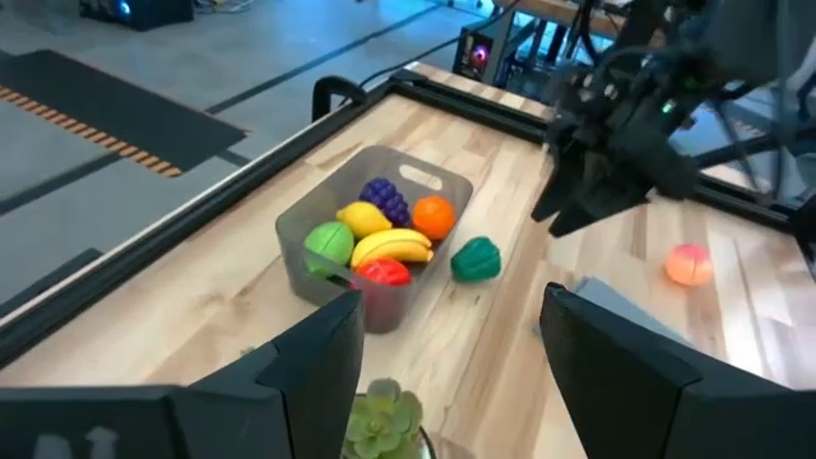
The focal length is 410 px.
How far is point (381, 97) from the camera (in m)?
0.77
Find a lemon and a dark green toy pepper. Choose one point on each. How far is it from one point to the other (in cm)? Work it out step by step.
Lemon: at (361, 216), depth ≈ 45.9 cm
Dark green toy pepper: at (477, 259), depth ≈ 44.3 cm
Offset in the image plane ≈ 13.5 cm
Depth offset = 45.9 - 44.3 = 1.6 cm
Straight-line distance = √(offset in the image plane² + depth offset²) = √(13.5² + 1.6²) = 13.6 cm
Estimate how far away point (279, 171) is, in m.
0.56
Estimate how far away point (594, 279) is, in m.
0.48
